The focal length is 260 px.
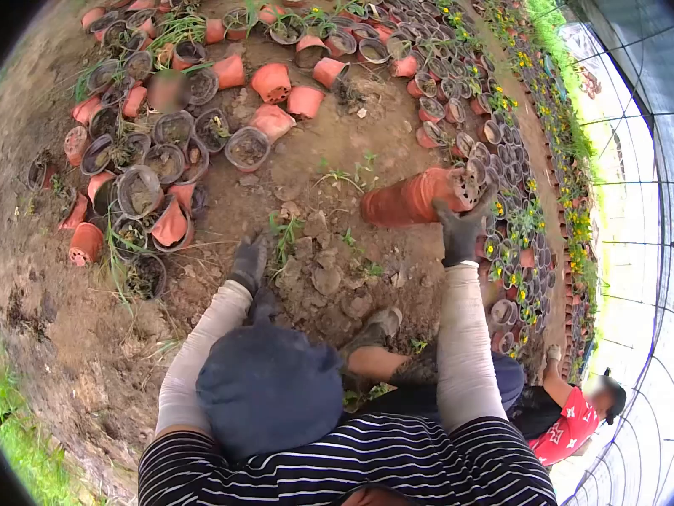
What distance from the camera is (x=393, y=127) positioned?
72.3 cm

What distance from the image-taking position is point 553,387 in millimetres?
740

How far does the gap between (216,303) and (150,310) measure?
11.68 inches

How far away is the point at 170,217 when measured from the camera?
39.7 cm

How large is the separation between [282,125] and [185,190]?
0.267 metres

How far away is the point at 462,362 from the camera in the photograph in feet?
1.088

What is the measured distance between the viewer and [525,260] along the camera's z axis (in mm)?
897

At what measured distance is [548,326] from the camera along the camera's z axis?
4.068ft

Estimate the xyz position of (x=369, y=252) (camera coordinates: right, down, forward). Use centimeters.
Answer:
(8.8, -0.3, 69.9)

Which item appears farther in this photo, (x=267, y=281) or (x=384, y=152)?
(x=384, y=152)

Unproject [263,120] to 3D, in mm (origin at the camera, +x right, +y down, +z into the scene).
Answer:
(-172, -305, 528)

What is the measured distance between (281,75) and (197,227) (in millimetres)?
401

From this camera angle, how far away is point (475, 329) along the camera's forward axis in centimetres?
34.8

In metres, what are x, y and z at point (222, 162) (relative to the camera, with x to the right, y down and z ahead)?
(-0.270, -0.211, 0.541)

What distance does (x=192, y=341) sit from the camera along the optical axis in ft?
1.081

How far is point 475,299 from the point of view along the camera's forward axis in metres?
0.366

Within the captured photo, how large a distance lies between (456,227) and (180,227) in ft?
1.597

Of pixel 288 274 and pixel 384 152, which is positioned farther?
pixel 384 152

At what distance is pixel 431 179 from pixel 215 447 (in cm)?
47.4

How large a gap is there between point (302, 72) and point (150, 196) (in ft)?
1.740
